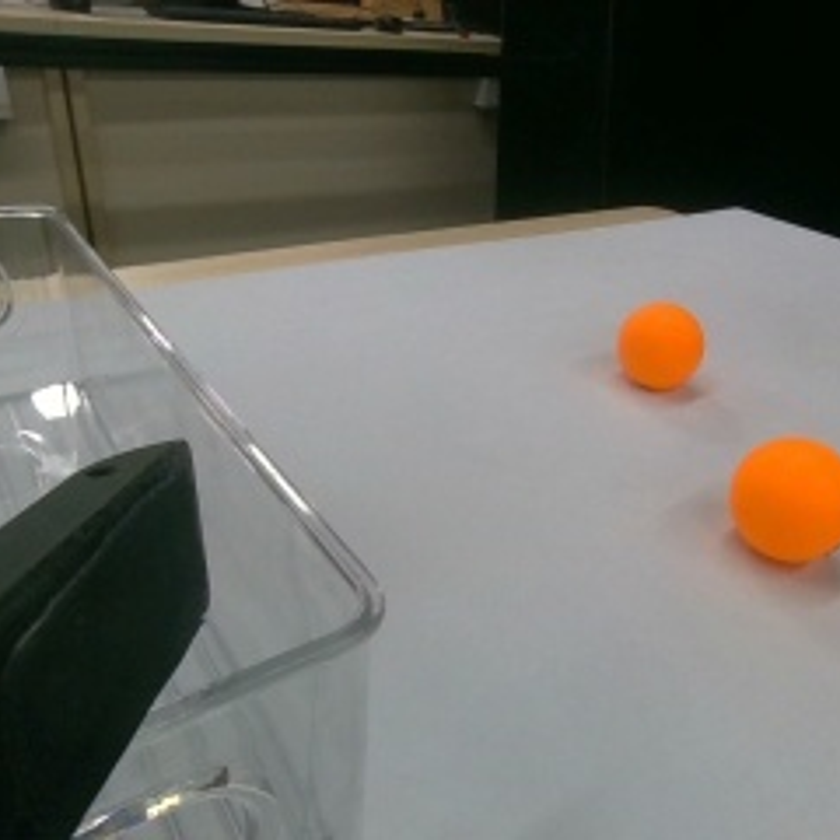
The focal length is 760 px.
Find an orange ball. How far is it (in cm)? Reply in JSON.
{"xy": [799, 491], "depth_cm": 23.0}
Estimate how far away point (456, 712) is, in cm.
18.8
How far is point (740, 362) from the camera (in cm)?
39.5
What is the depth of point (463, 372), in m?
0.355
